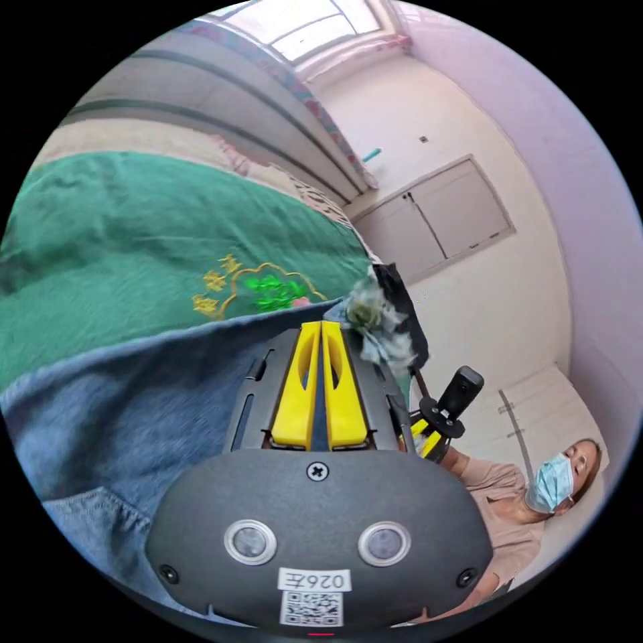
Input: Pick the farther one: the surface at (x=319, y=211) or the surface at (x=440, y=353).
Output: the surface at (x=440, y=353)
Input: Calculate the distance from the surface at (x=327, y=162) to the surface at (x=387, y=256).
Output: approx. 1.65 m
Input: What depth would a depth sensor at the camera report for the surface at (x=479, y=327)?
Output: approx. 2.36 m
Input: what is distance of the surface at (x=469, y=197) to the camera
Output: approx. 1.80 m
Input: Depth to the surface at (x=171, y=416), please.
Output: approx. 0.12 m
